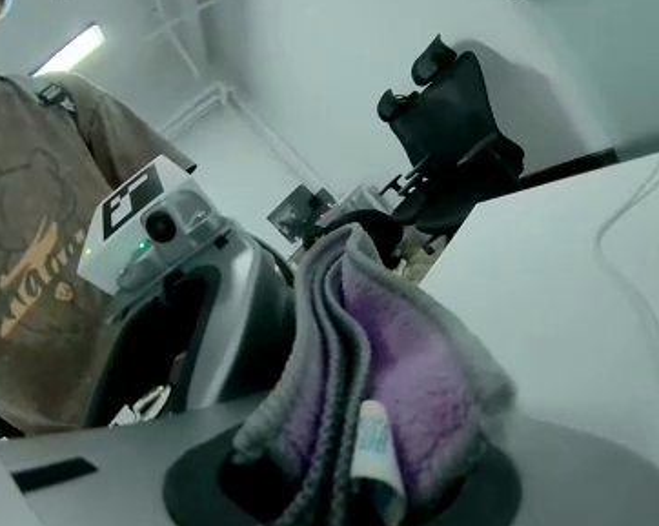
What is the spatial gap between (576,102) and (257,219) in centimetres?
320.7

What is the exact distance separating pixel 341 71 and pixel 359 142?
627 millimetres

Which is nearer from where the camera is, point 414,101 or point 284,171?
point 414,101

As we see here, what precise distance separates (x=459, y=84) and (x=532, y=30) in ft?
1.471

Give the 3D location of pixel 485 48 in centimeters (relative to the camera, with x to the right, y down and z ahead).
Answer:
(78.8, -109.3, 105.0)

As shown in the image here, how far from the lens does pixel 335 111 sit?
218.8 centimetres

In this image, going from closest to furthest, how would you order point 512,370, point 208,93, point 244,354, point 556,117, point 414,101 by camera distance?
1. point 244,354
2. point 512,370
3. point 556,117
4. point 414,101
5. point 208,93

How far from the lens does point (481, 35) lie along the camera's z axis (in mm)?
1009

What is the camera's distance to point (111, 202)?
0.524ft

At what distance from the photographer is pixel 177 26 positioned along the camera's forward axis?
2234mm

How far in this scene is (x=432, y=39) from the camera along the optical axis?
120.6cm

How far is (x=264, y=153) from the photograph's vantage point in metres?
3.332

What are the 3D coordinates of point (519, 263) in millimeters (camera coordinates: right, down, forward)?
(151, 2, 192)

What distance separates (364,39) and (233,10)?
1610 millimetres

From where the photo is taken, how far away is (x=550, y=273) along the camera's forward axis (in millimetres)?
159

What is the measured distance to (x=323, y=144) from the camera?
8.692 feet

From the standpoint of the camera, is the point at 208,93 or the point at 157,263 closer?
the point at 157,263

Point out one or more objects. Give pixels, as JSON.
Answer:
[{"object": "folded purple-and-grey cloth", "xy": [399, 366]}]
